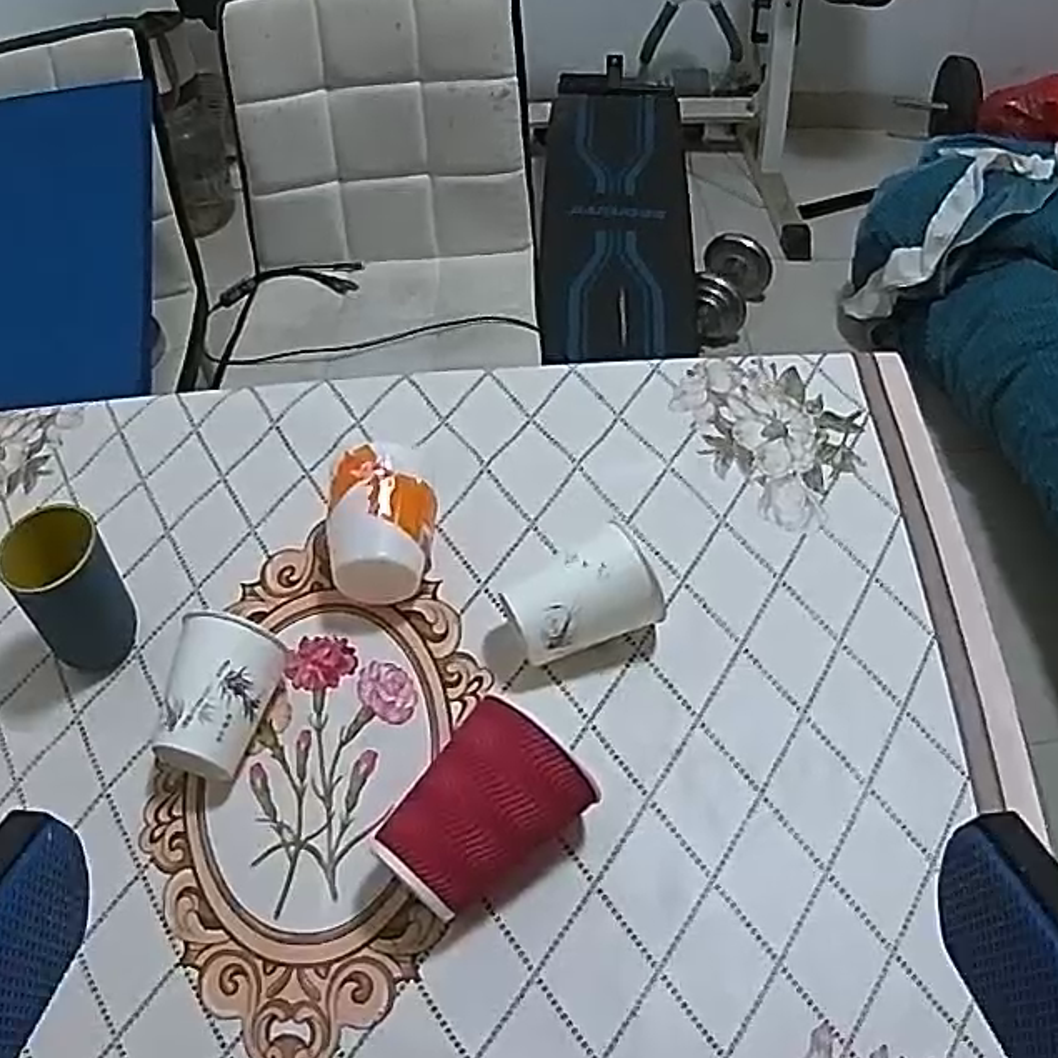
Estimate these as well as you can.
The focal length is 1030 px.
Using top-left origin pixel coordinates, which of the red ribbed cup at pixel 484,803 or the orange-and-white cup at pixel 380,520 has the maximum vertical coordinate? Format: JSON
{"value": "the red ribbed cup"}
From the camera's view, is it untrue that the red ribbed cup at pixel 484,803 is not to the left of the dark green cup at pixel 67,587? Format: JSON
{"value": "no"}
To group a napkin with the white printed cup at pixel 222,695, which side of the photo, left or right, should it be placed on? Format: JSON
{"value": "left"}
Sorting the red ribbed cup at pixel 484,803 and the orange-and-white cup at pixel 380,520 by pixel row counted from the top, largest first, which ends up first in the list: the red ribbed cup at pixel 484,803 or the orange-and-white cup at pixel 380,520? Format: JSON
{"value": "the red ribbed cup"}
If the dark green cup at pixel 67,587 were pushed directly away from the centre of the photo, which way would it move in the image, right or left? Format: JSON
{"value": "left"}
